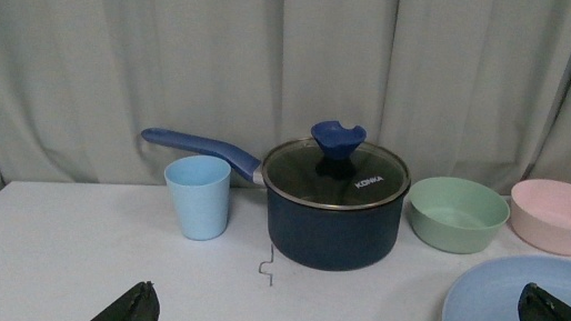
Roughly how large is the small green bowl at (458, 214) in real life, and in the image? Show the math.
True span: about 11.9 cm
Opposite edges: (408, 214), (509, 214)
Span in the image = 509 - 408 = 101 px
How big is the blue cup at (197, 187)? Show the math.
True span: about 10.4 cm
Opposite edges: (197, 156), (197, 239)
Span in the image = 239 - 156 = 83 px
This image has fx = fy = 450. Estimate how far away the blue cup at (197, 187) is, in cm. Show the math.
Distance from the camera = focal length * true span / span in the image = 450 * 10.4 / 83 = 56.4 cm
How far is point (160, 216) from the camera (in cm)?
59.2
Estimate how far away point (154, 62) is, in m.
0.536
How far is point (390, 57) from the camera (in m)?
0.521
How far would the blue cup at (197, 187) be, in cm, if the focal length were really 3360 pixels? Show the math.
Distance from the camera = focal length * true span / span in the image = 3360 * 10.4 / 83 = 421.0 cm
